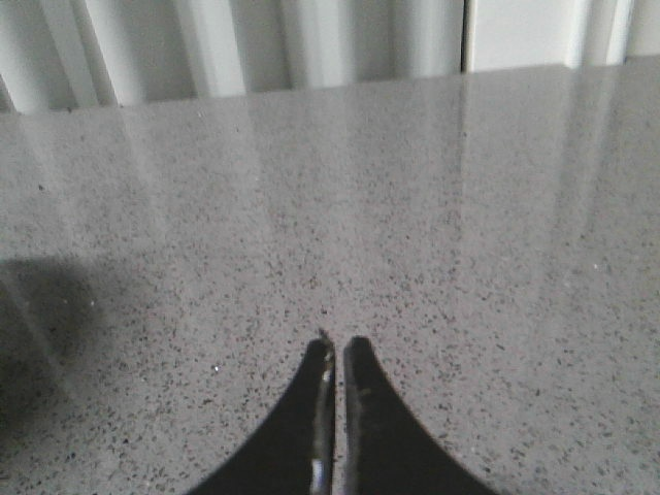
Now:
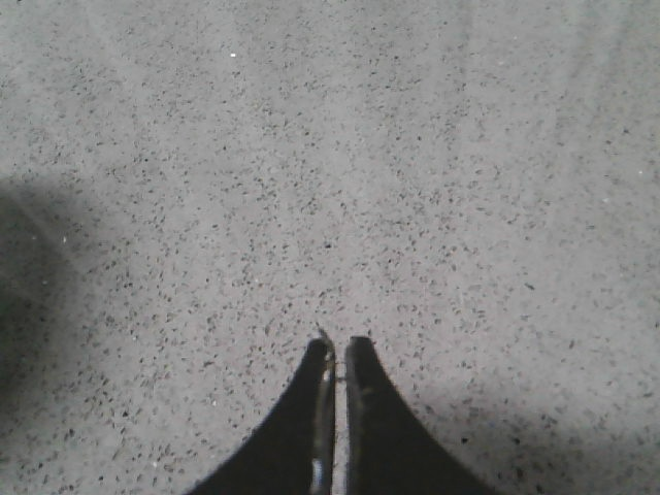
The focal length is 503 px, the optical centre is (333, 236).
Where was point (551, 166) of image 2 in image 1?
[519, 260]
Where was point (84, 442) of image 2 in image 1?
[83, 464]
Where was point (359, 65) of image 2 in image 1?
[360, 187]
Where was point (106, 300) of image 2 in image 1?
[122, 350]
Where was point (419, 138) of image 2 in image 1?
[407, 237]
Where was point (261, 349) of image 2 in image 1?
[257, 390]
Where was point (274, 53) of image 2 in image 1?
[290, 178]
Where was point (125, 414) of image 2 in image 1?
[125, 441]
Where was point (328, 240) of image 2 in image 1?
[324, 308]
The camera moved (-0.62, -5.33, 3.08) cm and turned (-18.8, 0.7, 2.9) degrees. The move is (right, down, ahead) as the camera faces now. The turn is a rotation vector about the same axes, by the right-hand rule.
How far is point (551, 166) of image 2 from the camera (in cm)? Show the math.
Same point in image 1: (519, 260)
Lens distortion: small
With the camera's turn undone = (519, 260) rotated by (18.8, -0.7, -2.9) degrees = (516, 82)
Disparity in y = 82 - 166 = -84 px
Pixels from centre = 82 - 236 = -154 px
Depth = (focal length * move down - pixels from centre * move ahead) / disparity = (503 * (-5.33) - (-154) * 3.08) / (-84) = (-2680.99 - (-474.32)) / (-84) = -2206.67 / (-84) = 26.3 cm
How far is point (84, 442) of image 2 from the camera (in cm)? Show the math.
Same point in image 1: (83, 464)
Lens distortion: small
With the camera's turn undone = (83, 464) rotated by (18.8, -0.7, -2.9) degrees = (105, 297)
Disparity in y = 297 - 442 = -145 px
Pixels from centre = 297 - 236 = 61 px
Depth = (focal length * move down - pixels from centre * move ahead) / disparity = (503 * (-5.33) - 61 * 3.08) / (-145) = (-2680.99 - 187.88) / (-145) = -2868.87 / (-145) = 19.8 cm
